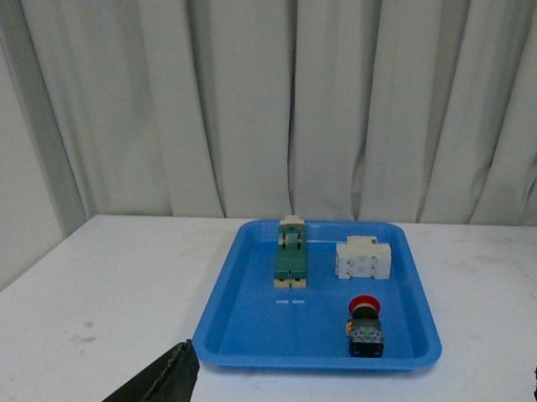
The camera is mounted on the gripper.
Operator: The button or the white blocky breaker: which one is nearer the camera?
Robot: the button
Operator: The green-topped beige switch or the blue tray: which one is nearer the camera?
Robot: the blue tray
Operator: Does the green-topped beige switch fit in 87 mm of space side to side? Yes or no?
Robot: yes
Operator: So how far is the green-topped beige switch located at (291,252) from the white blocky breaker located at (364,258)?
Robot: 103 mm
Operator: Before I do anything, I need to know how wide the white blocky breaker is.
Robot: 76 mm
